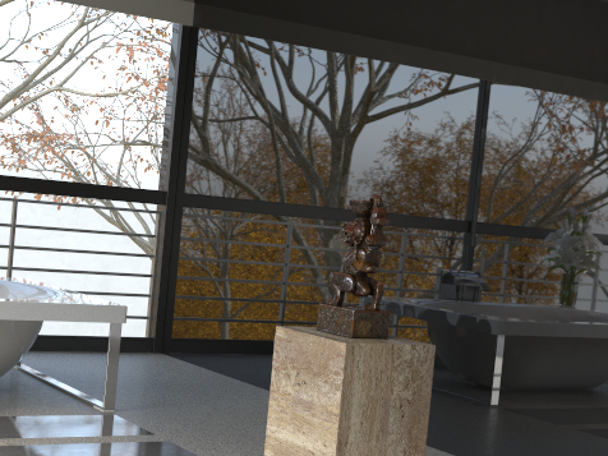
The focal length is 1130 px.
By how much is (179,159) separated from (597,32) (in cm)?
355

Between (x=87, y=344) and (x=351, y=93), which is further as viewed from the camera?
(x=87, y=344)

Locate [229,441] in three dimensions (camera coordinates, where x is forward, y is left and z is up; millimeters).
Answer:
(4876, 324, -925)

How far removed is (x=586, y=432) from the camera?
4450 millimetres

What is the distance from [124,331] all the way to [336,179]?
390cm

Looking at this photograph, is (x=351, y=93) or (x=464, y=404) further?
(x=351, y=93)

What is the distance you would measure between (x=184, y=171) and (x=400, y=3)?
7.56 feet

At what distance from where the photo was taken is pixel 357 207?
9.84 ft

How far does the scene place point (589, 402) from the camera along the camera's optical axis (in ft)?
14.6

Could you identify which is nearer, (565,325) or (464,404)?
(565,325)

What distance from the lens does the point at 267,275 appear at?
21.3ft

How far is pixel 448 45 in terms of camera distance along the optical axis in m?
5.31

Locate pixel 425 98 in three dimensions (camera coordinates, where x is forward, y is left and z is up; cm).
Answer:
(542, -57, 61)

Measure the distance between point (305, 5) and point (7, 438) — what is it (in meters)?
3.04

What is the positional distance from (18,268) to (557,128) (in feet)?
21.7

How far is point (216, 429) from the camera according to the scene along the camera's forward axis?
510 cm

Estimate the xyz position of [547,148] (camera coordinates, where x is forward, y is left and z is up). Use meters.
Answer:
(4.74, -1.00, 0.33)

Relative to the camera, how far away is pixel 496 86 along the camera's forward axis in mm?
5026

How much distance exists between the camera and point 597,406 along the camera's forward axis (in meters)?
4.42

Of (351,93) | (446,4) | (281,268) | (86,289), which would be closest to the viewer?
(446,4)

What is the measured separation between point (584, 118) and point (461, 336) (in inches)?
44.3

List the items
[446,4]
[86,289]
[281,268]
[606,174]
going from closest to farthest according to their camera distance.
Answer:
1. [606,174]
2. [446,4]
3. [281,268]
4. [86,289]

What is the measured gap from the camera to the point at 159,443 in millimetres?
4677
